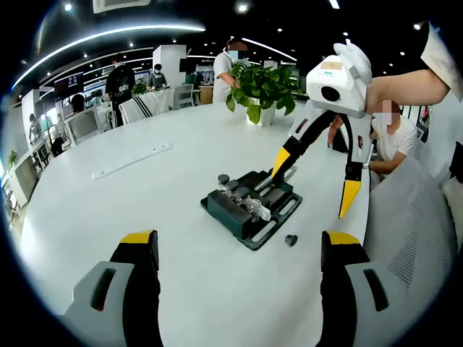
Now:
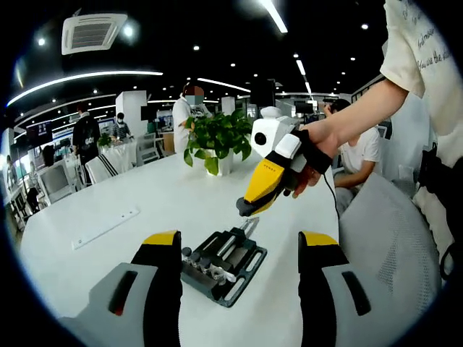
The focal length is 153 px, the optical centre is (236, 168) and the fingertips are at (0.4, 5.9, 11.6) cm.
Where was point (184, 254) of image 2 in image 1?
[220, 181]
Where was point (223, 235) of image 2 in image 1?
[260, 174]
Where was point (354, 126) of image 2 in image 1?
[405, 97]
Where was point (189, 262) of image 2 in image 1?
[223, 191]
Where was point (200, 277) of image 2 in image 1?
[233, 209]
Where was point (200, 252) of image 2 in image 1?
[238, 182]
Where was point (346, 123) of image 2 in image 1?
[398, 90]
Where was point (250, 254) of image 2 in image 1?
[286, 198]
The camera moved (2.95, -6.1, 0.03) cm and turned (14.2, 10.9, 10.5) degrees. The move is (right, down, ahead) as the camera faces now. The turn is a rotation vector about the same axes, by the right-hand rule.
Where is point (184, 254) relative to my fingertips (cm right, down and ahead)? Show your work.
Match in image 1: (220, 181)
Lens distortion: too large to triangulate
Depth by eye ≈ 21.8 cm
Right of the camera ≈ -8.8 cm
Down from the camera ≈ 14.7 cm
From the fingertips = (right, down, depth) − fingertips = (-8.8, 14.7, 21.8) − (0.4, 5.9, 11.6) = (-9.2, 8.8, 10.2) cm
Is that point where the fingertips would close? no
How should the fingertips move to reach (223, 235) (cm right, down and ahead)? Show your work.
Match in image 1: (260, 174)
Lens distortion: too large to triangulate
Depth by eye ≈ 31.7 cm
Right of the camera ≈ -3.1 cm
Down from the camera ≈ 15.0 cm
From the fingertips = (right, down, depth) − fingertips = (-3.1, 15.0, 31.7) − (0.4, 5.9, 11.6) = (-3.5, 9.1, 20.1) cm
Is that point where the fingertips would close? no
